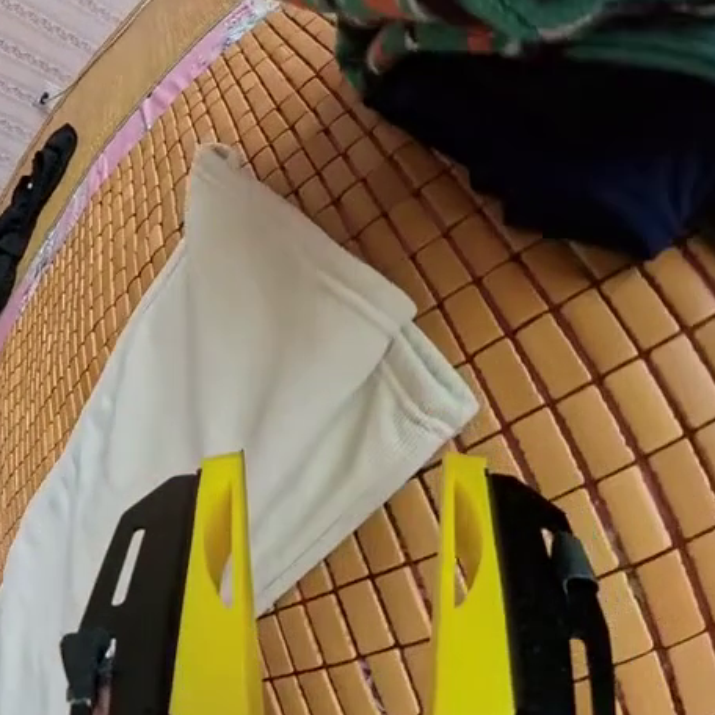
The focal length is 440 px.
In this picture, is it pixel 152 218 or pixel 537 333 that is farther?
pixel 152 218

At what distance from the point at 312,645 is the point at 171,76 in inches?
38.36

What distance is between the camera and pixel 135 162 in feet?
2.281

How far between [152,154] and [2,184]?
177.3 centimetres

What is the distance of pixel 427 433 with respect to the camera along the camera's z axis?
0.267 m

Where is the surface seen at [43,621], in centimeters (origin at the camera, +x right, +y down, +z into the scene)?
(-45.5, 35.4, 44.9)

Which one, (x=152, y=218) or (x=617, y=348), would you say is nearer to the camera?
(x=617, y=348)

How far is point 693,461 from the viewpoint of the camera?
0.635 feet

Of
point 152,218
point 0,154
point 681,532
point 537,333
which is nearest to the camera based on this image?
point 681,532

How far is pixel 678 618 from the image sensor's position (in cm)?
16.9

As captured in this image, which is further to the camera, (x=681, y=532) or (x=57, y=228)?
(x=57, y=228)

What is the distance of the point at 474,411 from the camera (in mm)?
259

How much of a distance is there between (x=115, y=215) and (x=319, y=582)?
2.227 feet

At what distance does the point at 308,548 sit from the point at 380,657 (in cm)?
9.2

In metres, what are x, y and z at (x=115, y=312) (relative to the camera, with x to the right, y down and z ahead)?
(-0.337, -0.075, 0.568)

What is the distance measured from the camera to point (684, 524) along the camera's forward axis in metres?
0.186

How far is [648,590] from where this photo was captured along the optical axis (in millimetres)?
183

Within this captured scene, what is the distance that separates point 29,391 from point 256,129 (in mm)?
657

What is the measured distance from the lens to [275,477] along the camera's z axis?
307 mm

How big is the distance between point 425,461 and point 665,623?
0.562 feet

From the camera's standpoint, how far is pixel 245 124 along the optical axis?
519 millimetres

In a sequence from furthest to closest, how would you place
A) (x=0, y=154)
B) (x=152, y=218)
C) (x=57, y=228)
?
(x=0, y=154) > (x=57, y=228) > (x=152, y=218)

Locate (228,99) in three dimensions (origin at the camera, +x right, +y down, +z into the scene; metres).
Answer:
(-0.176, -0.376, 0.571)
